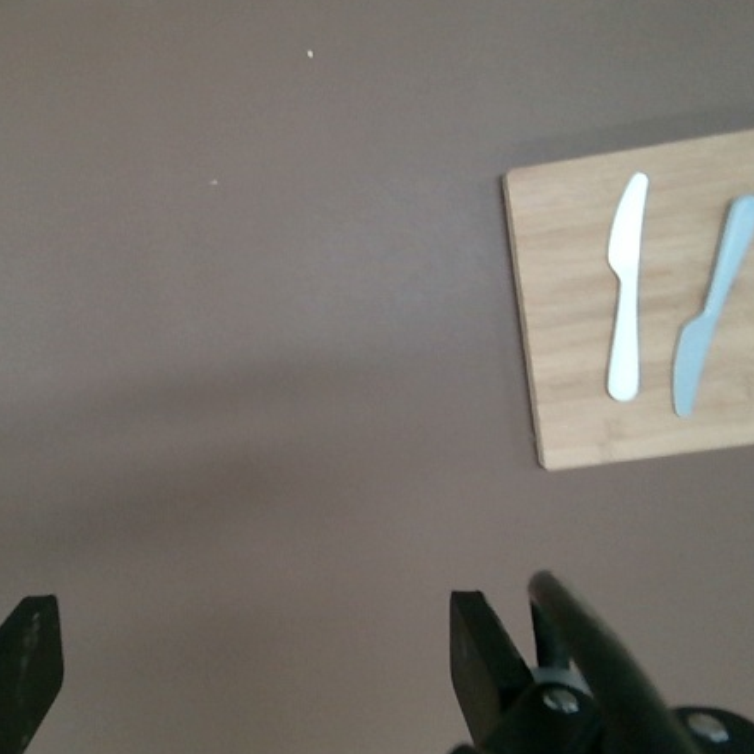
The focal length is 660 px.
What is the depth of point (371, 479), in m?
0.547
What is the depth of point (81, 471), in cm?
56.5
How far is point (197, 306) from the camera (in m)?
0.546
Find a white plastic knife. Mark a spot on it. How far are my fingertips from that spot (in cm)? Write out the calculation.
Where the fingertips would meet: pixel (254, 602), depth ≈ 16.4 cm
White plastic knife: pixel (623, 377), depth ≈ 51.0 cm
Forward = object depth - fingertip depth = 51.0 - 16.4 = 34.6 cm
Right of the fingertips ≈ 26.2 cm
Down from the fingertips ≈ -4.8 cm
Straight-line distance = sqrt(forward^2 + right^2 + down^2) = sqrt(34.6^2 + 26.2^2 + (-4.8)^2) = 43.7 cm
